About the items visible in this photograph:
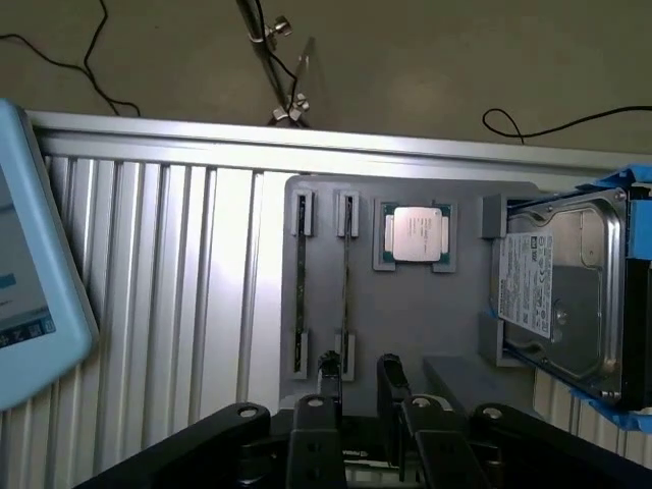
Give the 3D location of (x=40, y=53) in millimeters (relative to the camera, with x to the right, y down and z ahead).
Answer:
(-827, -568, 1151)

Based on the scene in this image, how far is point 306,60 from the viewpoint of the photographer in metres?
1.136

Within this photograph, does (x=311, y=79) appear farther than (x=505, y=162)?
Yes

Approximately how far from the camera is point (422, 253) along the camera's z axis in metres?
0.311

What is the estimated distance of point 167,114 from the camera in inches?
45.05

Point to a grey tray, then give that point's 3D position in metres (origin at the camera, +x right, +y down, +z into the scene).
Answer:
(409, 316), at (0.068, 0.054, 0.325)

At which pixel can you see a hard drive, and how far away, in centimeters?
(559, 295), 21.8 centimeters

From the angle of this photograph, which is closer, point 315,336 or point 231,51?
point 315,336

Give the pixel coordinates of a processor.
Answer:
[419, 233]

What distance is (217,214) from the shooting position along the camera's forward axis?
0.334 meters

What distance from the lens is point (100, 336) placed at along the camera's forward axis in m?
0.335

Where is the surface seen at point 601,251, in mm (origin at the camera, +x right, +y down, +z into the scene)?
(129, 1, 186)

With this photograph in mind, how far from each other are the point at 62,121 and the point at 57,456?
28.4 centimetres

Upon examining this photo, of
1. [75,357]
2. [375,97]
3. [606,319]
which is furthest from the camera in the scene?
[375,97]

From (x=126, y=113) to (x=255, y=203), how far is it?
3.345ft

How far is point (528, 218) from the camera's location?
0.259m

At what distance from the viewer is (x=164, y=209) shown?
33.8 cm

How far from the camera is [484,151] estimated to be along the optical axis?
328 millimetres

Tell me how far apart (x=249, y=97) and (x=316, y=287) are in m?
0.968

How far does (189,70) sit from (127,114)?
21.9 cm
